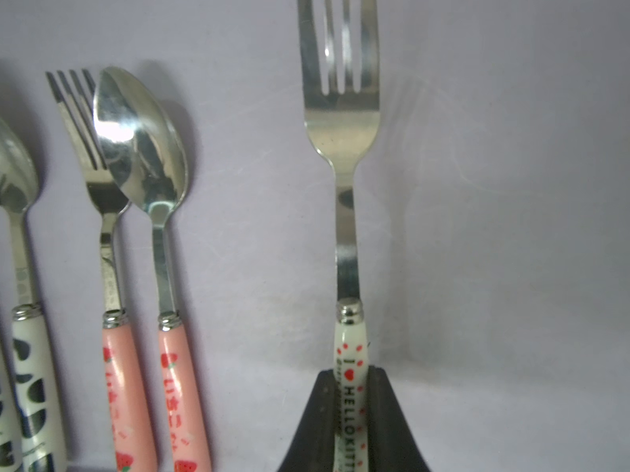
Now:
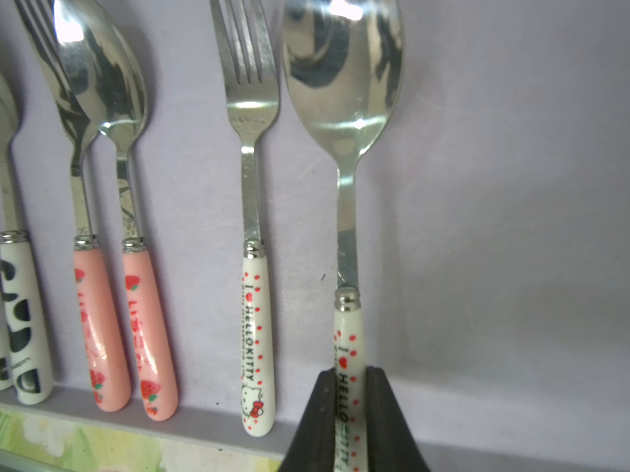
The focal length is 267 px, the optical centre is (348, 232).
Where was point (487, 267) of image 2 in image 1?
[524, 332]
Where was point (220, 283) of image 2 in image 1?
[259, 353]
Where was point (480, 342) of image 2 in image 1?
[519, 401]
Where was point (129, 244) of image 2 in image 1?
[165, 321]
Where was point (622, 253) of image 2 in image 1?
out of view
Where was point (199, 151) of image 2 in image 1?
[241, 224]
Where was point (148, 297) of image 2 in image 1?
[184, 373]
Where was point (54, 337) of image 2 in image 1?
[68, 414]
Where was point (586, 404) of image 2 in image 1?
[615, 454]
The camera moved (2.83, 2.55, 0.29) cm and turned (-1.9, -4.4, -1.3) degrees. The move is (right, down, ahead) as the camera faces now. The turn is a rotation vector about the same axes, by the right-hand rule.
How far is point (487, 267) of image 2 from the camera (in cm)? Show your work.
Match in image 1: (524, 332)
Lens distortion: small, but non-square pixels can throw off triangulation
Estimated depth: about 10.8 cm
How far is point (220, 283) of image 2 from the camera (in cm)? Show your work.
Match in image 1: (259, 353)
Lens distortion: small, but non-square pixels can throw off triangulation
Estimated depth: about 12.7 cm
